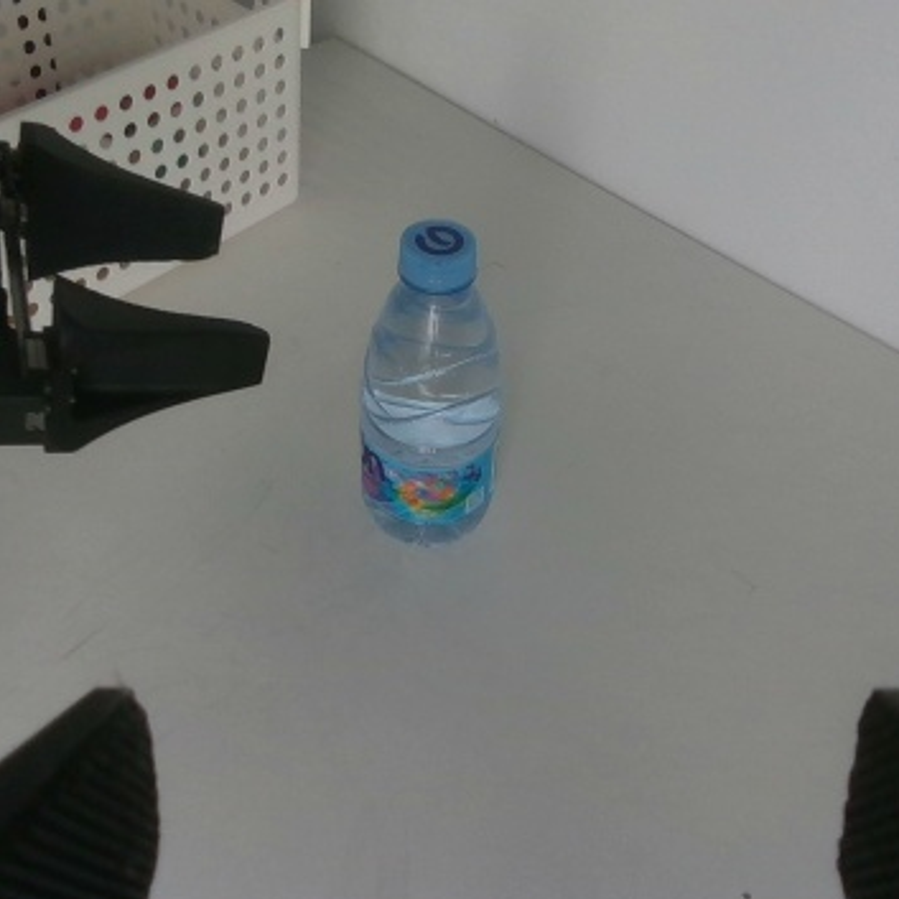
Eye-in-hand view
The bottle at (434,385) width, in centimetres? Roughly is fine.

In reality, the bottle at (434,385) is 6 cm wide.

